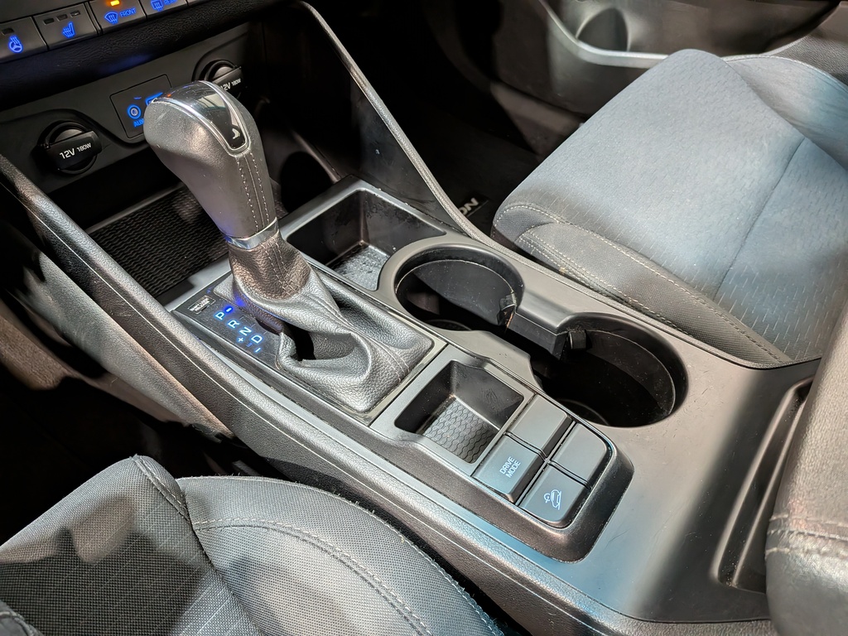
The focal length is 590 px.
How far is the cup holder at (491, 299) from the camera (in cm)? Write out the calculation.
Opposite edges: (418, 257), (672, 410)
Actual size ≈ 21.4 cm
Apparent size = √((672 − 418)² + (410 − 257)²) = 297 px
Distance = focal length × actual size ÷ apparent size = 590 × 21.4 ÷ 297 = 42.5 cm
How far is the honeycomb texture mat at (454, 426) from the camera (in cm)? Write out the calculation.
Opposite edges: (435, 412), (484, 449)
Actual size ≈ 3.8 cm
Apparent size = √((484 − 435)² + (449 − 412)²) = 61 px
Distance = focal length × actual size ÷ apparent size = 590 × 3.8 ÷ 61 = 36.8 cm
